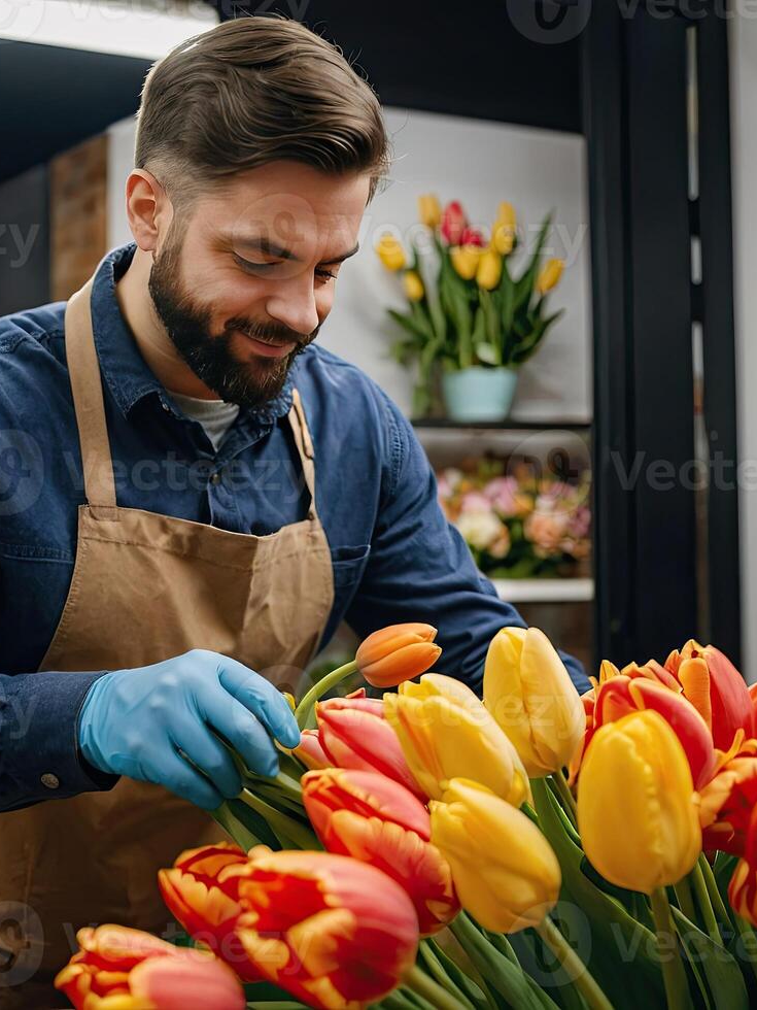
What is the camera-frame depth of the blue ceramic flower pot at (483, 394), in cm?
265.8
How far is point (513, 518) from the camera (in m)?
2.682
